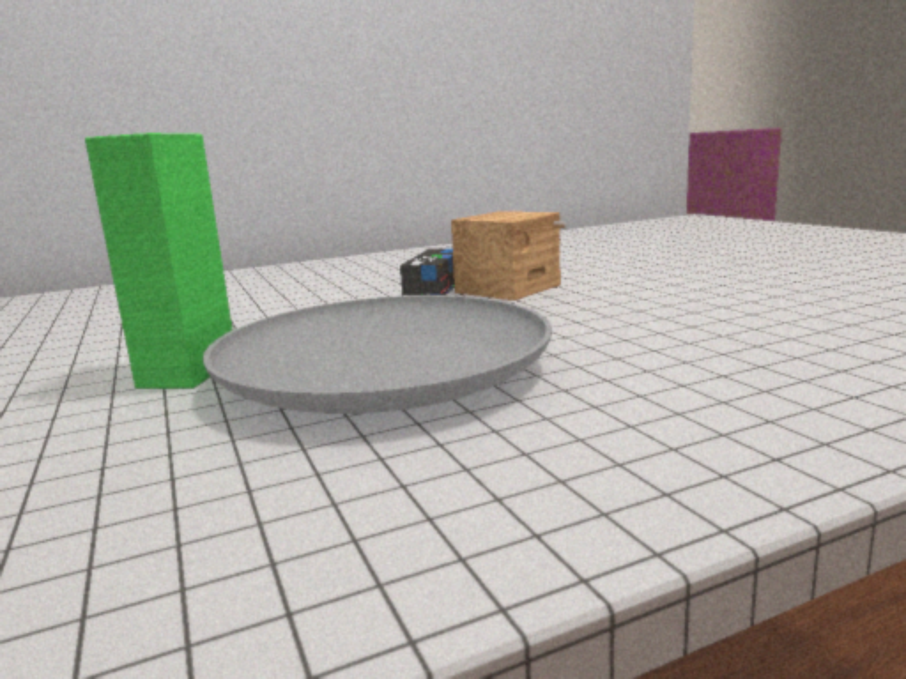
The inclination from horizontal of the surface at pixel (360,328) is 26 deg.
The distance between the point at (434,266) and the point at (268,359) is 203 mm.
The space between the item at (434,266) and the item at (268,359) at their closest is 91 mm.
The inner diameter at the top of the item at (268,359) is 197 mm.
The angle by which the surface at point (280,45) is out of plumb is 0 deg.
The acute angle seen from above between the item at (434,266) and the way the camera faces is 15 deg.
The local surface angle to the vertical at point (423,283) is 0 deg.
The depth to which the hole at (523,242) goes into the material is 4 mm.
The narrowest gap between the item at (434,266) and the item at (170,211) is 185 mm.
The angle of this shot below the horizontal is 16 deg.
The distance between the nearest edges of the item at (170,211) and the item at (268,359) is 8 mm.
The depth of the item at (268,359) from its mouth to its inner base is 22 mm.
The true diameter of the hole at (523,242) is 18 mm.
